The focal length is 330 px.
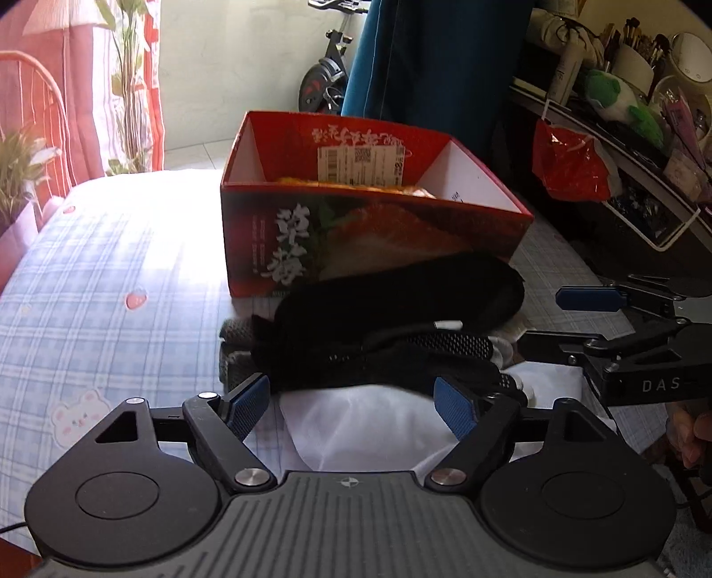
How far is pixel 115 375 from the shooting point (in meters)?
0.238

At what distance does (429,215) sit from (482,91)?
0.397 meters

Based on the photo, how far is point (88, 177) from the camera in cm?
48.6

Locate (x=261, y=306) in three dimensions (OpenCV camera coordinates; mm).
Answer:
(-89, 6, 324)

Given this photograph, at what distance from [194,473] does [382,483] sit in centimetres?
3.8

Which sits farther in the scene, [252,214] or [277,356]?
[252,214]

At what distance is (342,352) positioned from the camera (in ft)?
0.749

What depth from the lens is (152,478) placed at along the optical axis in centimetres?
5.2

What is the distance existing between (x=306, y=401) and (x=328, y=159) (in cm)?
35.6

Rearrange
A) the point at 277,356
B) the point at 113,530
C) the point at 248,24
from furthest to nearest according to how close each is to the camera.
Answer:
the point at 248,24
the point at 277,356
the point at 113,530

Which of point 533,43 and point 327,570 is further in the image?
point 533,43

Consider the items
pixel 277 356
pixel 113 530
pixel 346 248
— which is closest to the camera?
pixel 113 530

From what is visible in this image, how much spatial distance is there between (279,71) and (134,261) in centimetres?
190.2

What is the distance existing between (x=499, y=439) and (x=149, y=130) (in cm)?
102.8

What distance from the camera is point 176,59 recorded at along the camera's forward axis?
4.228 ft

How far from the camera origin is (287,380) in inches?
8.85

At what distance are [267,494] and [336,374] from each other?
0.171 metres

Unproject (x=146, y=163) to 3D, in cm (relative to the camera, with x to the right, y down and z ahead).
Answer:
(-58.1, -38.9, 75.8)

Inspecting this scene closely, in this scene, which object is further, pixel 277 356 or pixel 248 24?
pixel 248 24

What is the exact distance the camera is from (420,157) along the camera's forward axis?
467 mm

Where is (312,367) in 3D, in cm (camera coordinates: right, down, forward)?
(-2.6, 4.6, 22.6)

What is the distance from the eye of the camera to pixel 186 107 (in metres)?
1.537

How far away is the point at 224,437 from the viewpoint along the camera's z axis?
0.240 feet
